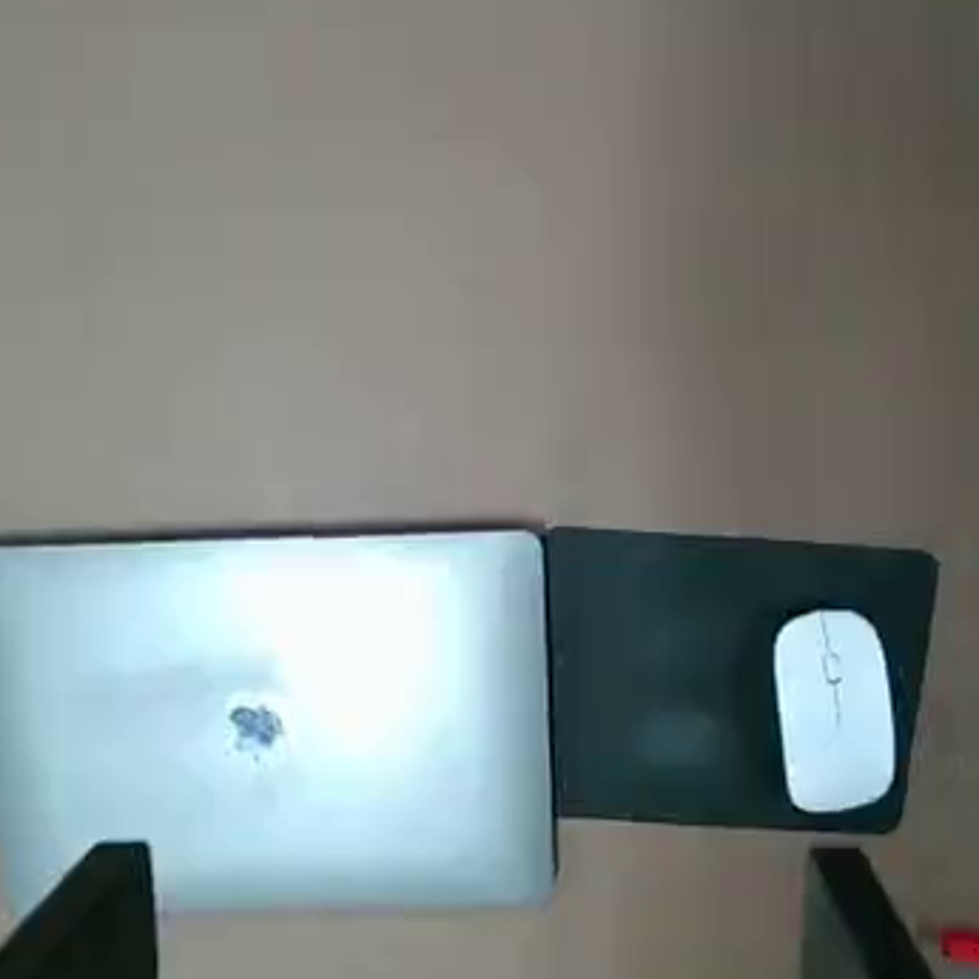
Q: Depth estimate for the silver laptop, please.
A: Around 58.2 cm.
Q: lateral delta fingertips to the silver laptop
A: Left by 12.4 cm.
